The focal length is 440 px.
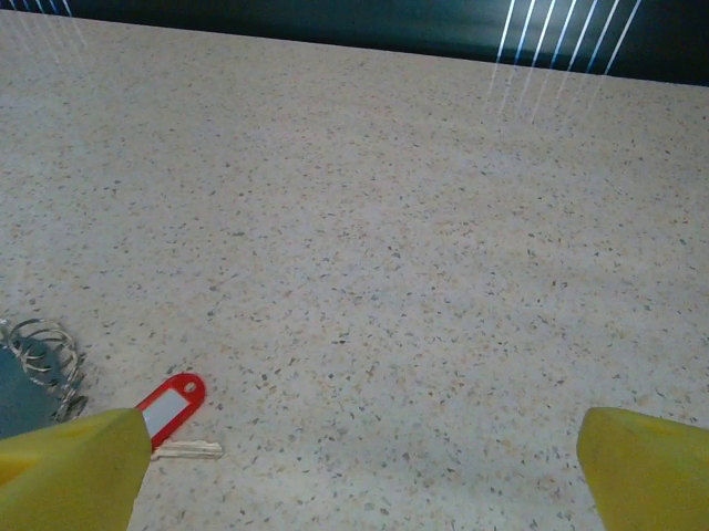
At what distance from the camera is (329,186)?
0.309m

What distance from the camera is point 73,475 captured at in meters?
0.072

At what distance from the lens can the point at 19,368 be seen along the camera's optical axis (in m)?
0.214

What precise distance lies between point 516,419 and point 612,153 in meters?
0.248

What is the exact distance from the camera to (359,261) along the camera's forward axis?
10.40 inches

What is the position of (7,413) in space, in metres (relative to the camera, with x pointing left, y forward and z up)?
(0.163, 0.200, -0.067)

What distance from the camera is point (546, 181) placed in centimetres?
31.5

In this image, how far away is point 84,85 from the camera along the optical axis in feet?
1.299

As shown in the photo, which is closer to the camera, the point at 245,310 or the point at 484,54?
the point at 245,310

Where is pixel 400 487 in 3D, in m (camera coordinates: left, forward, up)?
(-0.019, 0.184, -0.093)

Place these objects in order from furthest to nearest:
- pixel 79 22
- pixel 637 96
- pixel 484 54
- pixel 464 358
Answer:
pixel 79 22
pixel 484 54
pixel 637 96
pixel 464 358

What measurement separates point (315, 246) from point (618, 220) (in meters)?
0.205

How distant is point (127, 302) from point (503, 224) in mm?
235

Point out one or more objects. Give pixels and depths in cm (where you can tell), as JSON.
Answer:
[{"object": "silver key blade", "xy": [192, 451], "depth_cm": 19.2}, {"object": "red tag", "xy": [173, 407], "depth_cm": 20.3}, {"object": "keyring", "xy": [43, 354]}]

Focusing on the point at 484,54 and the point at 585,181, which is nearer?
the point at 585,181

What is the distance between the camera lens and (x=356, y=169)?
0.322m

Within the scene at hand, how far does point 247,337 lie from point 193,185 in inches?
5.42

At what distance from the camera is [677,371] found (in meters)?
0.220
